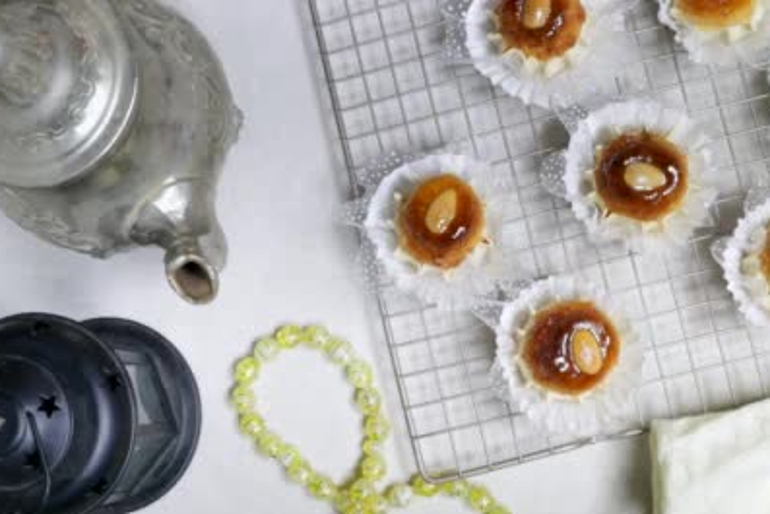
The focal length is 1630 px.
Depth comparison of the teapot spout seen at x=187, y=237 and the beaded necklace: the farther is the beaded necklace.
Depth comparison of pixel x=45, y=90 and pixel x=637, y=425: the farther is pixel x=637, y=425.
The range from the camera to the white paper cupcake liner seen at x=586, y=183 is 30.7in.
The amber glaze topping seen at x=635, y=177 is at a depth of 29.8in.
The depth of pixel x=450, y=140 is 31.6in.
Taking depth into account, the beaded necklace seen at x=379, y=501 and the amber glaze topping seen at x=635, y=177 are 7.9in apart.
The vector from the white paper cupcake liner seen at x=586, y=183 to the teapot spout seen at x=187, y=237 has a length of 8.1in.
From the viewpoint of this photo, pixel x=342, y=103 is 31.7in away.
